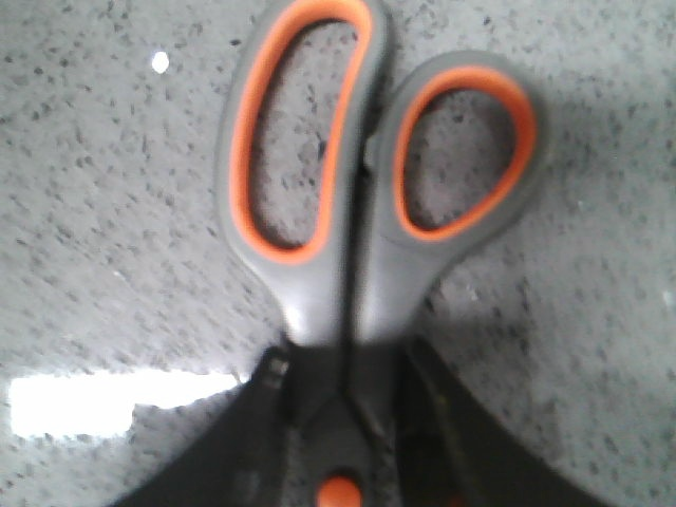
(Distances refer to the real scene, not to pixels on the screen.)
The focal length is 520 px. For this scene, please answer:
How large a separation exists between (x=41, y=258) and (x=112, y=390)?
0.123 feet

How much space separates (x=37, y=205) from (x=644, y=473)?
0.163 metres

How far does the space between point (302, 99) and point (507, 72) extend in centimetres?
4.9

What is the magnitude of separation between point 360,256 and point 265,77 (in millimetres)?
49

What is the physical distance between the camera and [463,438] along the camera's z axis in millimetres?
78

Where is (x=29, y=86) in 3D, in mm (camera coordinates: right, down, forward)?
(-80, -40, 133)

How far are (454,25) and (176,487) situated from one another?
0.116 metres

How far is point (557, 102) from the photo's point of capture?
0.131 metres

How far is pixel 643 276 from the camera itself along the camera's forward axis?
12.9 cm

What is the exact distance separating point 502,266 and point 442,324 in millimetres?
21

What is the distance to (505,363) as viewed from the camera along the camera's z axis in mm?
127

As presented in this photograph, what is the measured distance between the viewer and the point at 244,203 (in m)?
0.118

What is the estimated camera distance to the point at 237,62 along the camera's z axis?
127mm

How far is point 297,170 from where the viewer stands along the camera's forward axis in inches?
5.08

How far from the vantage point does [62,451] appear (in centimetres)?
12.6

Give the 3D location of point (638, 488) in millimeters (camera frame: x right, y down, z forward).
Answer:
(71, 59, 125)

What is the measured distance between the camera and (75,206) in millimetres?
130

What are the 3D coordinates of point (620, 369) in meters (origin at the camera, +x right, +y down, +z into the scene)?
(0.068, 0.031, 0.127)
